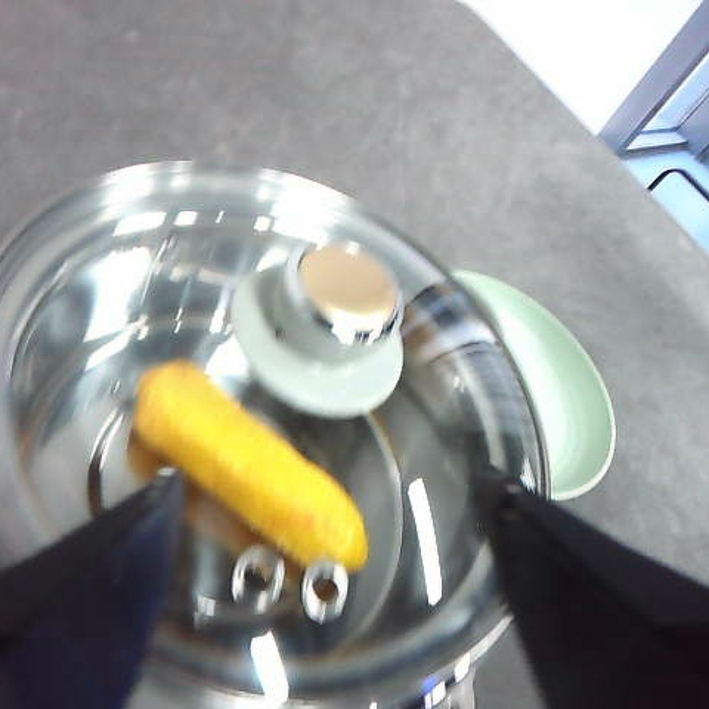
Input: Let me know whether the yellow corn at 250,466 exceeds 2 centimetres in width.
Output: Yes.
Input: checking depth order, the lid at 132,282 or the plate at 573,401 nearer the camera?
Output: The lid.
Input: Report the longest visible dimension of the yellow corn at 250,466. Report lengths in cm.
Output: ~12.8 centimetres.
